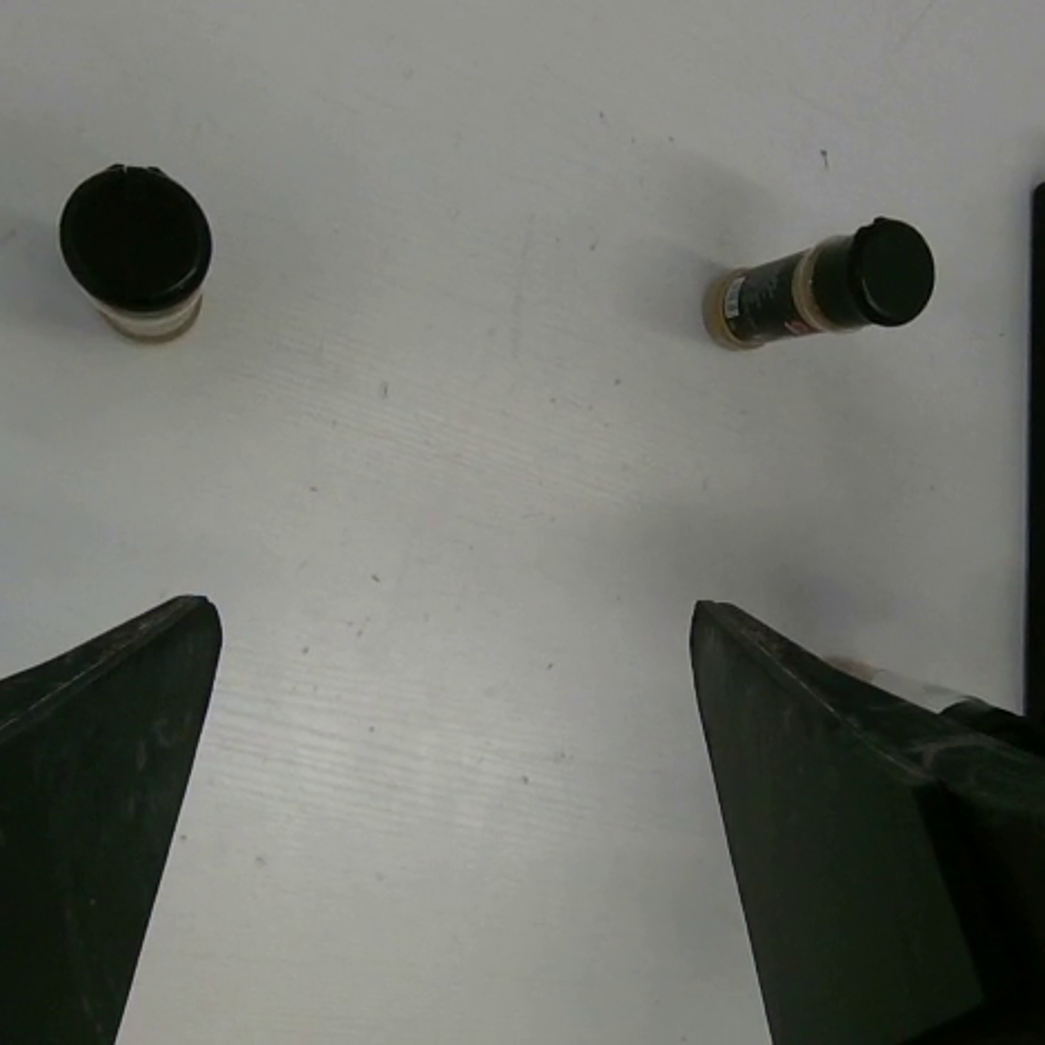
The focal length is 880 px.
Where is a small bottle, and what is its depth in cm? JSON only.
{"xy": [866, 279], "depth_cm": 32.9}
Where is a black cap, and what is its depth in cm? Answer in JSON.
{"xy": [134, 234], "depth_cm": 24.3}
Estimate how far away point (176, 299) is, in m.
0.25
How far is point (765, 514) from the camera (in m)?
0.45
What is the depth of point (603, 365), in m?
0.41
